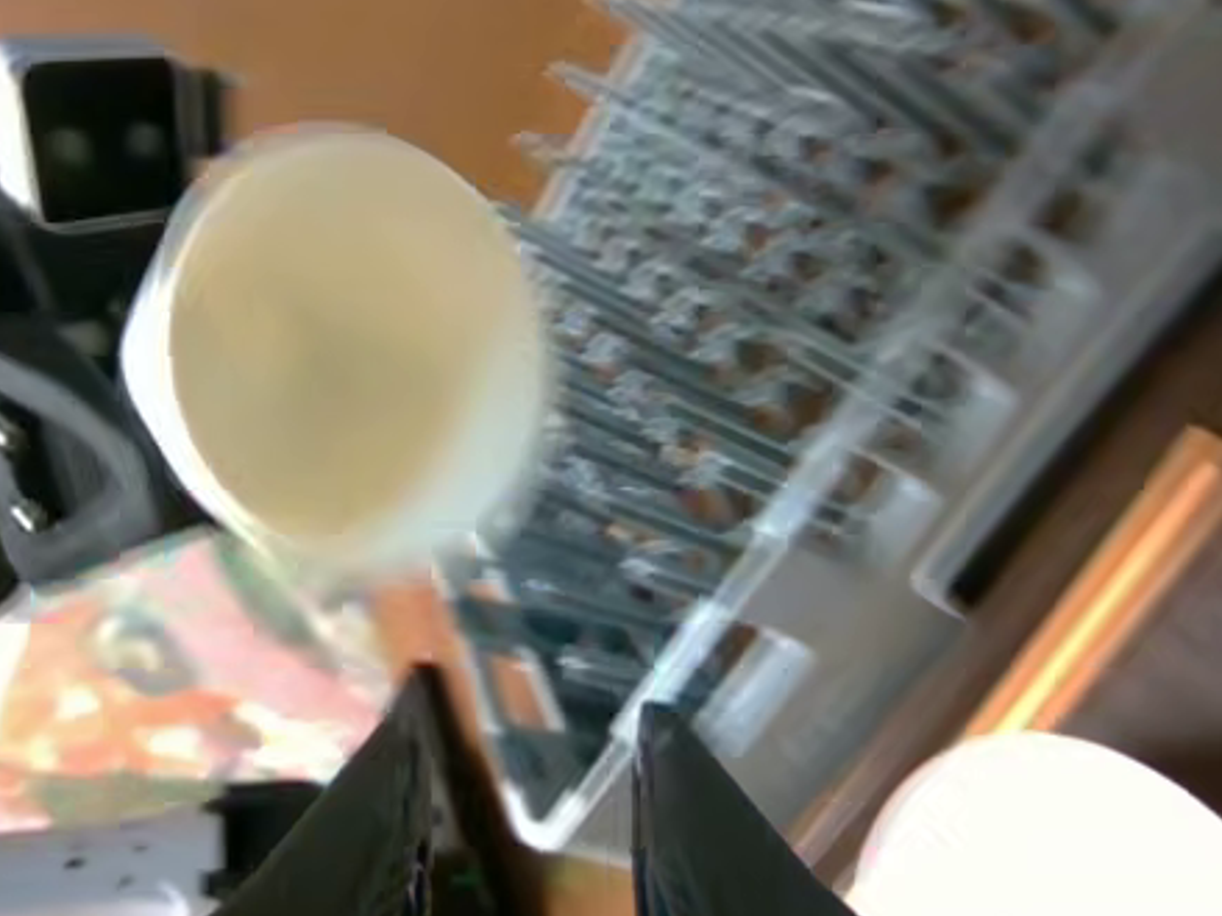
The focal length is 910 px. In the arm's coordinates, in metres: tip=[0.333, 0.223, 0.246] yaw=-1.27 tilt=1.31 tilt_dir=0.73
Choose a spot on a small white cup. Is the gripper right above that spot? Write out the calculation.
Small white cup: pixel (338, 368)
Spot straight below the gripper: right of the image
Gap right in the image ≈ -0.029 m
Gap up in the image ≈ 0.072 m
Image right, in the arm's axes = (cos(yaw), sin(yaw)) = (cos(-1.27), sin(-1.27)) = (0.296, -0.955)
Image up, in the arm's axes = (-sin(yaw), cos(yaw)) = (0.955, 0.296)
Move = gap right * image right + gap up * image up = -0.029 * (0.296, -0.955) + 0.072 * (0.955, 0.296) = (0.060, 0.049) m
New position = tip + move = (0.333, 0.223) + (0.060, 0.049) = (0.393, 0.272) m
Distance to move = sqrt(0.060^2 + 0.049^2) = 0.077 m
Lined up (within 0.02 m)? 0.077 >= 0.02, so no
